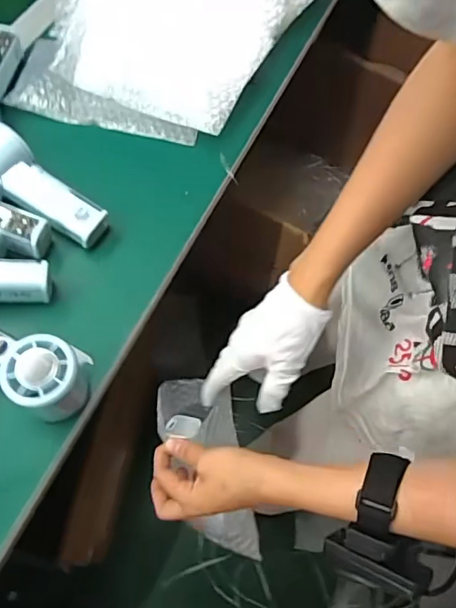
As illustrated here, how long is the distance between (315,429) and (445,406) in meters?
0.23

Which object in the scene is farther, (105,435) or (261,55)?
(105,435)

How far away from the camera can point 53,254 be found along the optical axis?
47.9 centimetres

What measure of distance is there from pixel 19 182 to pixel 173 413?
0.28 m

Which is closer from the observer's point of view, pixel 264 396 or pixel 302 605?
pixel 264 396

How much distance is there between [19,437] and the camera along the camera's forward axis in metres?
0.41

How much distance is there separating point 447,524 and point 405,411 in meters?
0.12

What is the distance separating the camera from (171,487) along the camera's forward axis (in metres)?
0.42

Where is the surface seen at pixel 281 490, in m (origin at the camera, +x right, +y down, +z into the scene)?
(0.040, 0.144, 0.381)

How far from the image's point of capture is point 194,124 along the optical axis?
536 mm

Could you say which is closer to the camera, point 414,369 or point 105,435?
point 414,369

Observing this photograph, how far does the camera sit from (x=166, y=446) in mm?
433

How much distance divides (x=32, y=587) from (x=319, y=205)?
1.05 meters

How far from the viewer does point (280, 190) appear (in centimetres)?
122.7

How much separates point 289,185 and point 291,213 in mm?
77

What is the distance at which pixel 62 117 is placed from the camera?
0.54 m

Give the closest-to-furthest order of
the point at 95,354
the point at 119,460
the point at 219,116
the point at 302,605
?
the point at 95,354 < the point at 219,116 < the point at 119,460 < the point at 302,605

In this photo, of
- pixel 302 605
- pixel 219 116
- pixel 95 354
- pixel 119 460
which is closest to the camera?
pixel 95 354

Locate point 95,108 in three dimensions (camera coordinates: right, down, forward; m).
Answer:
(-0.150, -0.220, 0.549)

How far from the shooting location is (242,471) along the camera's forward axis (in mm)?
386

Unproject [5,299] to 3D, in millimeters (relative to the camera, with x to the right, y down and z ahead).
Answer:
(-202, -4, 437)

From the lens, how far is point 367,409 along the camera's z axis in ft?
1.58

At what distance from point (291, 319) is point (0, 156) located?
12.46 inches
